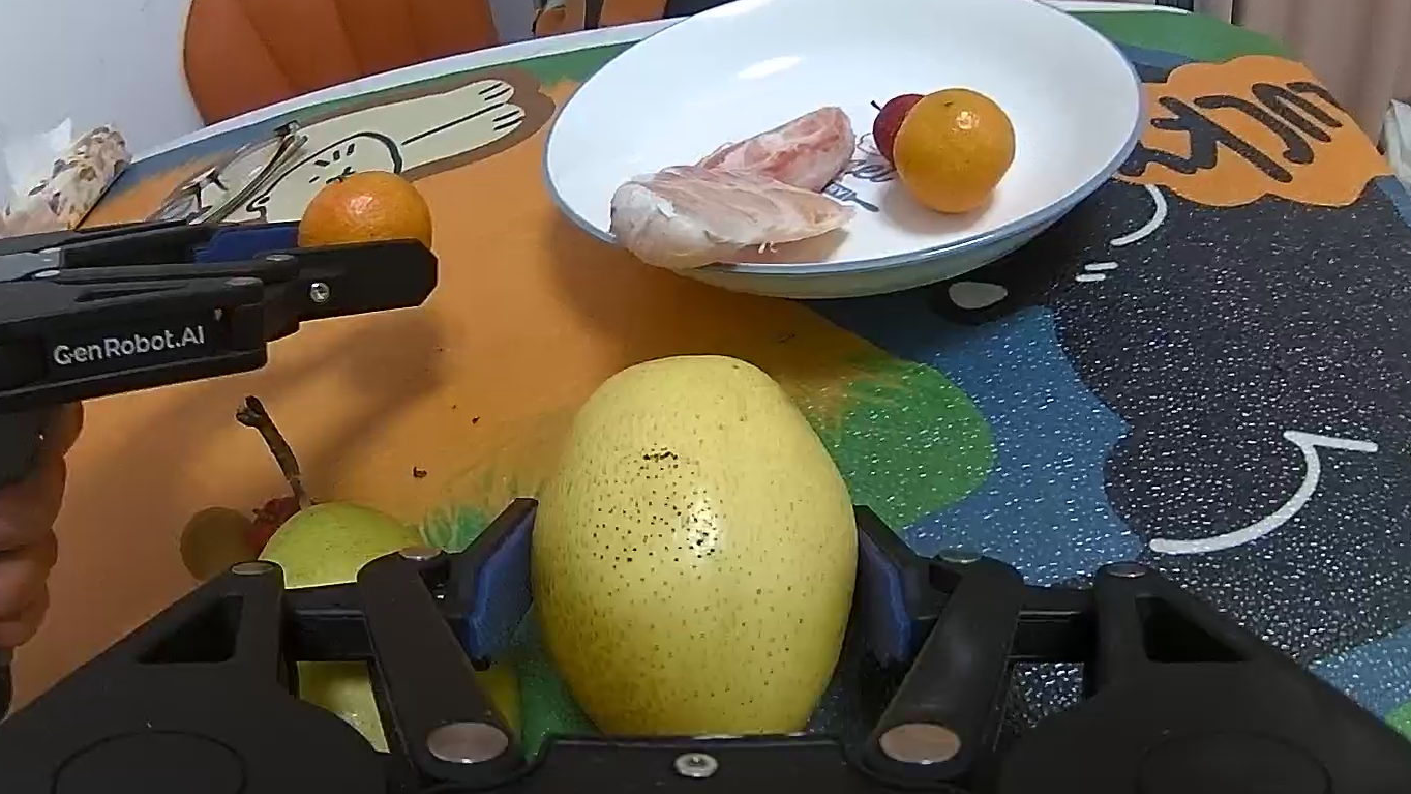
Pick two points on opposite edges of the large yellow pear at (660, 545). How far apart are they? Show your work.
Real size ≈ 4.9 cm
Edges: (533, 545), (854, 545)
Size in the image = 854 - 533 = 321 px
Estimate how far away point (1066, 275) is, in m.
0.213
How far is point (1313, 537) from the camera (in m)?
0.133
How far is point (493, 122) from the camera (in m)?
0.391
